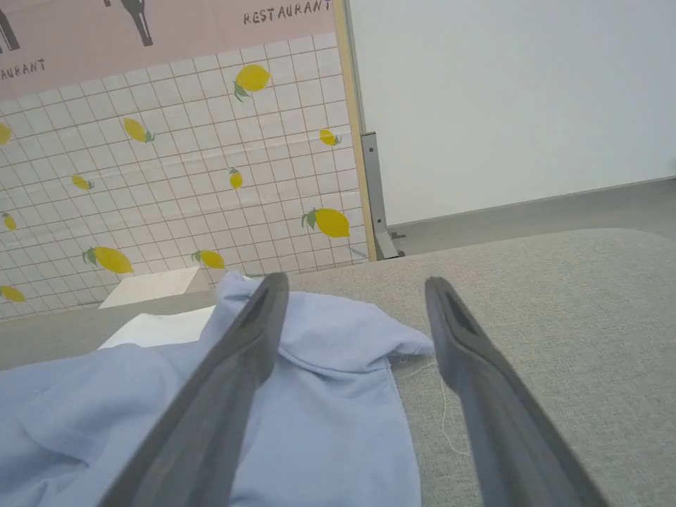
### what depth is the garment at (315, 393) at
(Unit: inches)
9.3 inches

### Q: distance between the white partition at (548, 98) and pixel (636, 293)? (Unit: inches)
31.1 inches

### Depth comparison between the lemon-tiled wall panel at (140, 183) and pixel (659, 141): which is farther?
pixel (659, 141)

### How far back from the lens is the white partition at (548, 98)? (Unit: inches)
34.4 inches

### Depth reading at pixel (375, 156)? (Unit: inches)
35.7 inches

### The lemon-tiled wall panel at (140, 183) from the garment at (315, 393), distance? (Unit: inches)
28.4 inches

